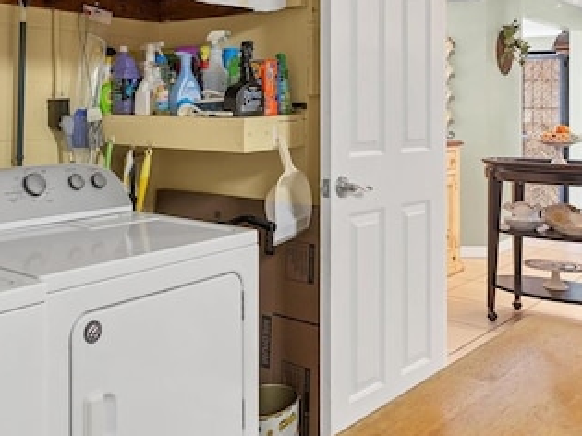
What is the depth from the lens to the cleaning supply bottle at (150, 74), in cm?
239.9
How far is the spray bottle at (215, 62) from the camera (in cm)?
242.8
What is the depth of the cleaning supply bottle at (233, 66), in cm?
237.9
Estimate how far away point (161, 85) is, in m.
2.383
